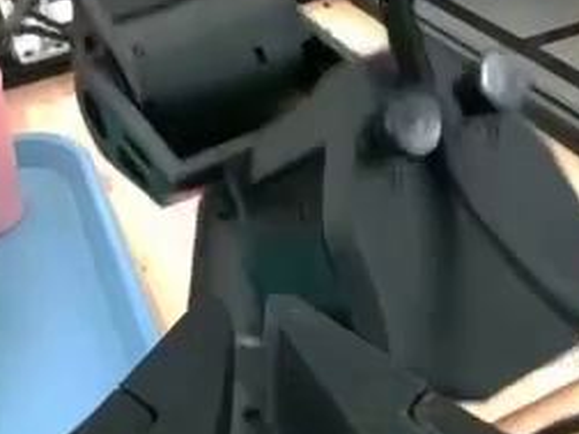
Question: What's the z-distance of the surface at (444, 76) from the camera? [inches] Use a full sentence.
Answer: Measured from the camera, the surface at (444, 76) is 7.4 in away.

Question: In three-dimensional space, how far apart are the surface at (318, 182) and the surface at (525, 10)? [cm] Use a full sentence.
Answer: The vector from the surface at (318, 182) to the surface at (525, 10) has a length of 260.4 cm.

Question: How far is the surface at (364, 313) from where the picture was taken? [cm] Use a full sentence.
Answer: The distance from the camera to the surface at (364, 313) is 17.2 cm.

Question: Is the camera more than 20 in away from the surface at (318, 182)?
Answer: No.

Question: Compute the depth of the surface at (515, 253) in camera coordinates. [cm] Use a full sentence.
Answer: The distance from the camera to the surface at (515, 253) is 18.8 cm.

